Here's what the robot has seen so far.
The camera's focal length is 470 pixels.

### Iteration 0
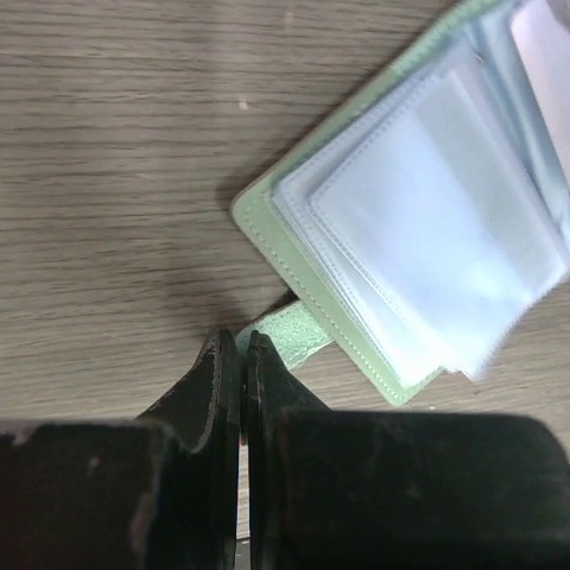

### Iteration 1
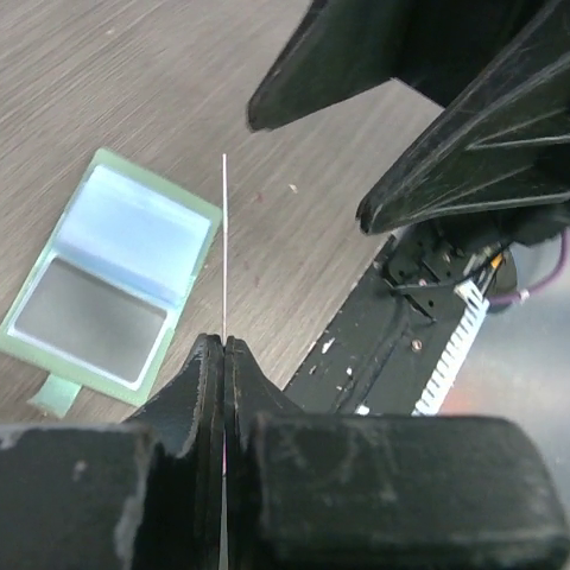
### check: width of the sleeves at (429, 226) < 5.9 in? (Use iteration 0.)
Yes.

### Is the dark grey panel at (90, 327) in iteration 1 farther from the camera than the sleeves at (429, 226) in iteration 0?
Yes.

